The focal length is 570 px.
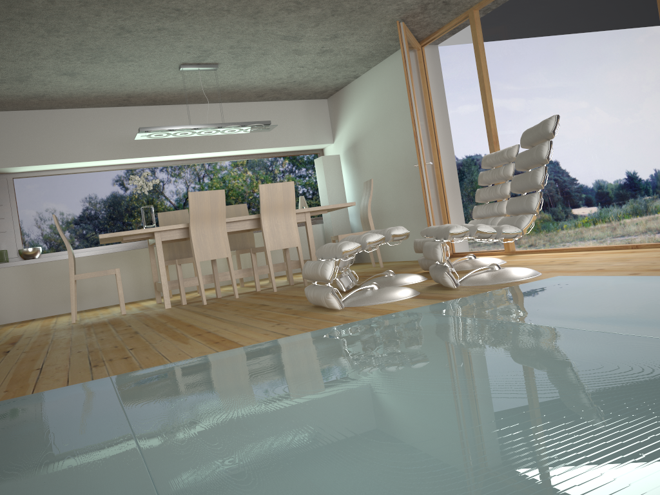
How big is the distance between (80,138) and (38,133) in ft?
1.51

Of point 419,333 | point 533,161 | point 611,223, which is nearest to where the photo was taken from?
point 419,333

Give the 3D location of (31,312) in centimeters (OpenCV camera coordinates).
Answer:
(-347, 95, 664)

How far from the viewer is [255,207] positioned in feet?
27.3

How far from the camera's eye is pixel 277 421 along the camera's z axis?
1.43 m

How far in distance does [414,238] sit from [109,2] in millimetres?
4075

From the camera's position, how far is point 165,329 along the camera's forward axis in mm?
3694

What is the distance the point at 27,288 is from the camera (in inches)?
262

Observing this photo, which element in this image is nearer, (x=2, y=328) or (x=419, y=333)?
(x=419, y=333)

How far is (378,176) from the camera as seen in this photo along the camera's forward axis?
24.3ft

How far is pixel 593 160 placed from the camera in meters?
4.59

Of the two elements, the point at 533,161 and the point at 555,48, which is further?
the point at 555,48

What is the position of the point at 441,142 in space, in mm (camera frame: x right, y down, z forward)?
(1282, -1004, 6551)

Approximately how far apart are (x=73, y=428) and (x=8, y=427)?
0.96 feet

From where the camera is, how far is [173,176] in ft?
25.8

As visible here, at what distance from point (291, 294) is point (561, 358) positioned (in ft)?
11.0

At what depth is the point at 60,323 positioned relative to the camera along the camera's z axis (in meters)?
5.39

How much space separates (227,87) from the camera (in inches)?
279

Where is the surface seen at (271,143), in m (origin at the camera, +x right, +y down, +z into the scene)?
(-0.83, -1.22, 8.01)

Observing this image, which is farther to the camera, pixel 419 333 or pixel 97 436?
pixel 419 333

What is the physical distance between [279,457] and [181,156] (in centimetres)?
688

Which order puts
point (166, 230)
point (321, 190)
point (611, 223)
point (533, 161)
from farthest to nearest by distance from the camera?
point (321, 190), point (166, 230), point (611, 223), point (533, 161)

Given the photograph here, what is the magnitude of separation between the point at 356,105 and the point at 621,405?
22.3 feet
